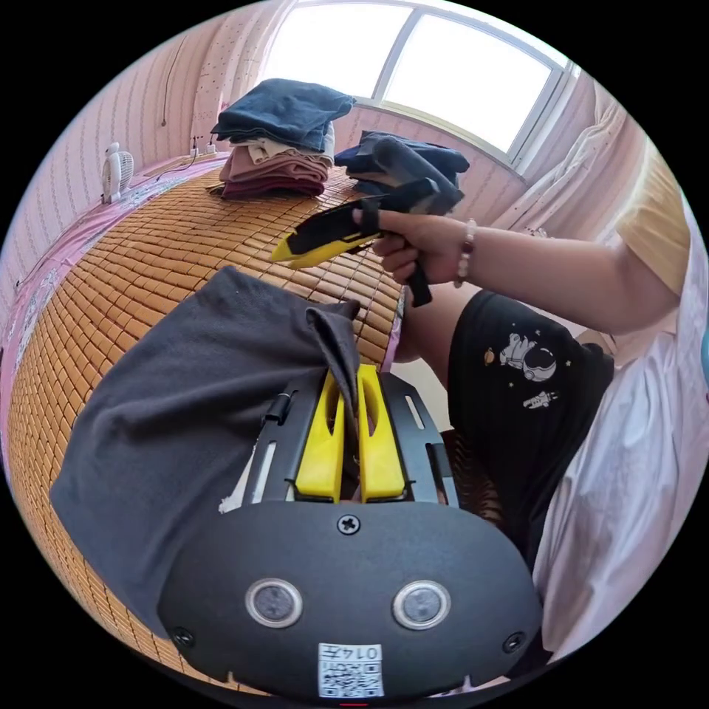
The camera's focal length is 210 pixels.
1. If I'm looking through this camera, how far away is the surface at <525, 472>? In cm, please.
15.0cm
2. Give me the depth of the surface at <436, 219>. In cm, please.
16.3cm
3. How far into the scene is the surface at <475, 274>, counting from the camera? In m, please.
0.179m
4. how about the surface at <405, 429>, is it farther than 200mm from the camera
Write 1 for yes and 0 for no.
0
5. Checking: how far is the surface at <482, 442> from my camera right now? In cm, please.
20.9cm
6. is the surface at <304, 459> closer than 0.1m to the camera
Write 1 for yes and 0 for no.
1
